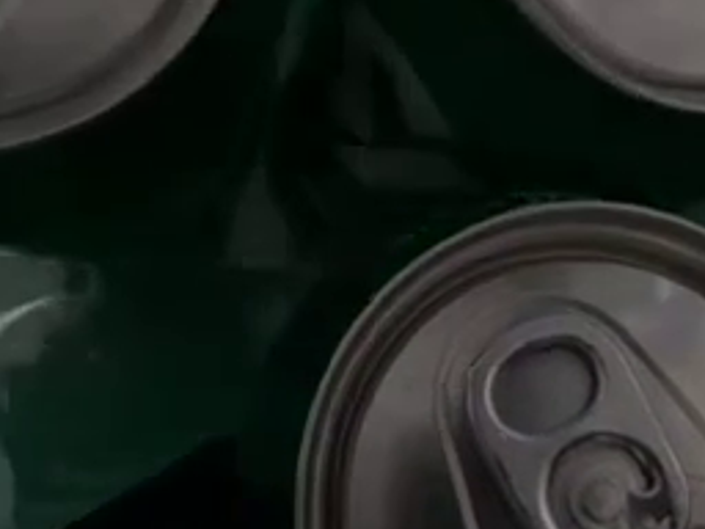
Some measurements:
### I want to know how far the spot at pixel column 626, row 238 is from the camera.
83 millimetres.

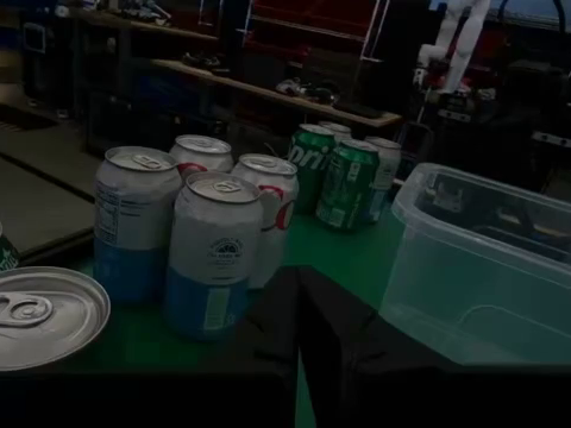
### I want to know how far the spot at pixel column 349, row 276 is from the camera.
458 millimetres.

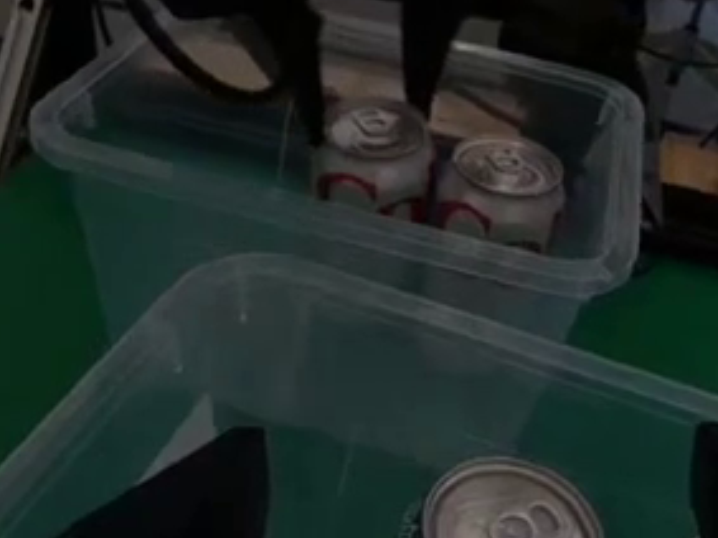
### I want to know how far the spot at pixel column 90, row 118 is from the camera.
389 millimetres.

